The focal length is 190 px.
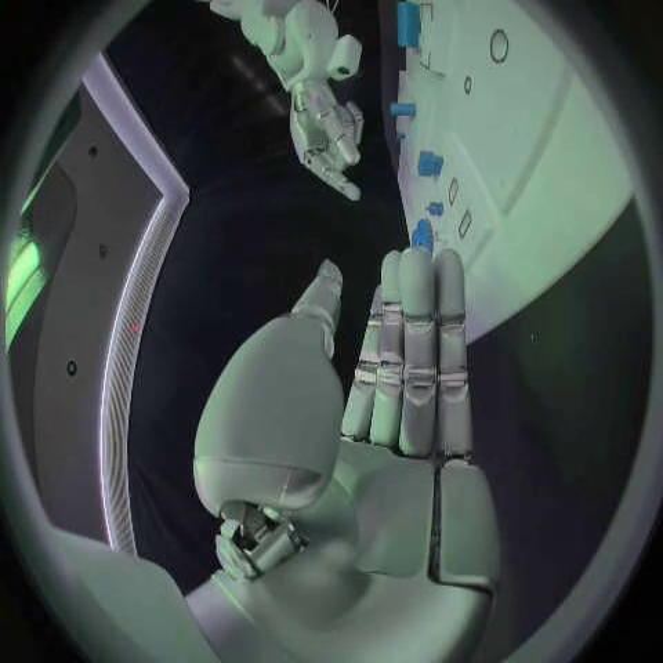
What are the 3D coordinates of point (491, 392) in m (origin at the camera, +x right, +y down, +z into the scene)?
(0.130, 0.041, 0.121)

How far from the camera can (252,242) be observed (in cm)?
101.9

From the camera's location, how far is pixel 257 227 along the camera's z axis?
105.1cm

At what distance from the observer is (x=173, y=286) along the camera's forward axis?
1.090m

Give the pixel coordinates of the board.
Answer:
(553, 181)

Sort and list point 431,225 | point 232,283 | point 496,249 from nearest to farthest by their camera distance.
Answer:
point 496,249 < point 431,225 < point 232,283

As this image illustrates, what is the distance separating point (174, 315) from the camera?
99.5cm

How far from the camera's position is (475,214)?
0.391 feet

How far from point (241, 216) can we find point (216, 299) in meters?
0.537

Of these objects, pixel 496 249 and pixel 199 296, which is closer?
pixel 496 249

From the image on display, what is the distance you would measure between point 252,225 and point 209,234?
1.437 ft

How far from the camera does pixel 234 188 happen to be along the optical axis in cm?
129.0

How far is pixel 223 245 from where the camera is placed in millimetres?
1078

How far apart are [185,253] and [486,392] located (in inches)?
70.35

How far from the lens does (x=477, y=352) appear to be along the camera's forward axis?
142 millimetres

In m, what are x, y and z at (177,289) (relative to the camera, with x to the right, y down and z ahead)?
(-1.160, -0.247, 1.068)

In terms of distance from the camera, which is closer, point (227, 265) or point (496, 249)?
point (496, 249)

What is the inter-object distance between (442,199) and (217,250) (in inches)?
52.20
